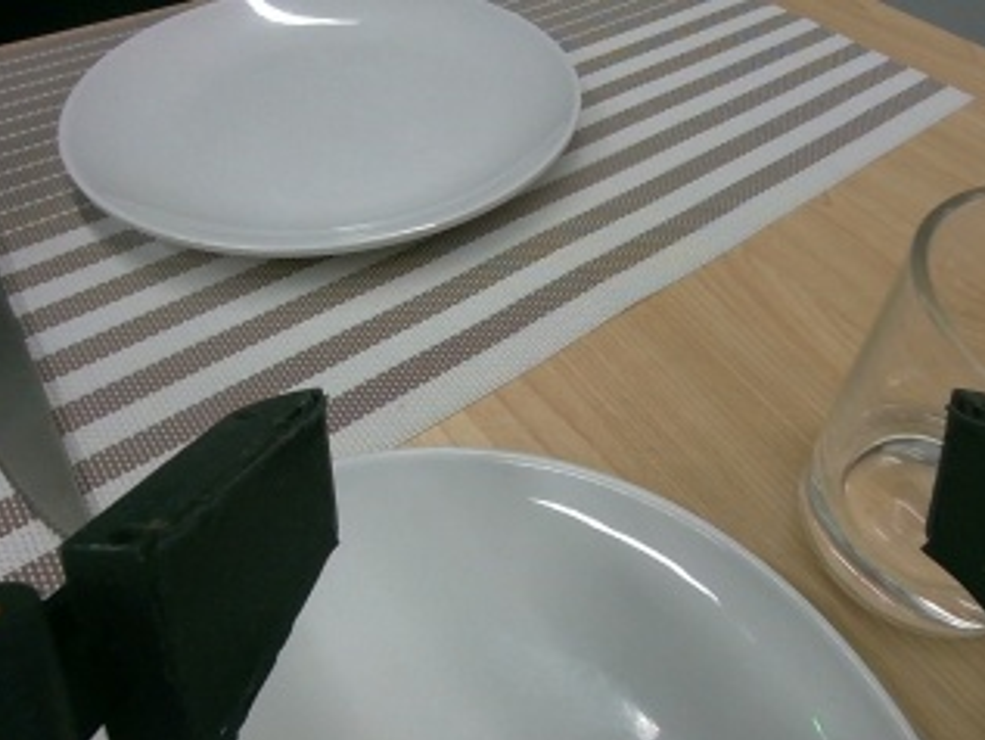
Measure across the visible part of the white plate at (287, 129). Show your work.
Physical size ≈ 19.2 cm
Edges: (60, 127), (573, 127)
Size in pixels = 573 − 60 = 513 px
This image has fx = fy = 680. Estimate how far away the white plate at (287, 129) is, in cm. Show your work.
Distance from the camera = focal length × physical size / size in pixels = 680 × 19.2 / 513 = 25.5 cm
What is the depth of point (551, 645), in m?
0.15
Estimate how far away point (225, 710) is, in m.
0.07
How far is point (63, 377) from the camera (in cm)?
20.1
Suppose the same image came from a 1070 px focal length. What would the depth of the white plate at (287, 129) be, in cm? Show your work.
Distance from the camera = focal length × physical size / size in pixels = 1070 × 19.2 / 513 = 40.0 cm
